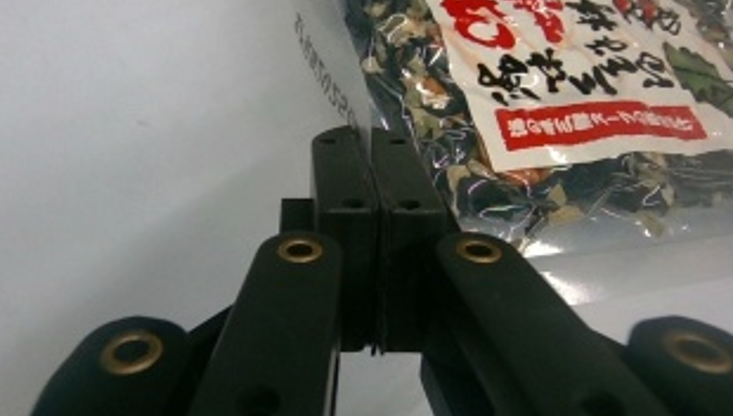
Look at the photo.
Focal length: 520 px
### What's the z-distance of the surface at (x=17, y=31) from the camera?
13.4 centimetres

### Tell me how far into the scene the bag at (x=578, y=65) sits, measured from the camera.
17.2 centimetres

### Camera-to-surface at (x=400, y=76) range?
14.3 centimetres

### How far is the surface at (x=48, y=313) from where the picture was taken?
10.8 centimetres

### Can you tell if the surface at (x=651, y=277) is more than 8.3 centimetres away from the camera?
yes

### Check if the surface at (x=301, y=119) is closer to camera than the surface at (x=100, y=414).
no

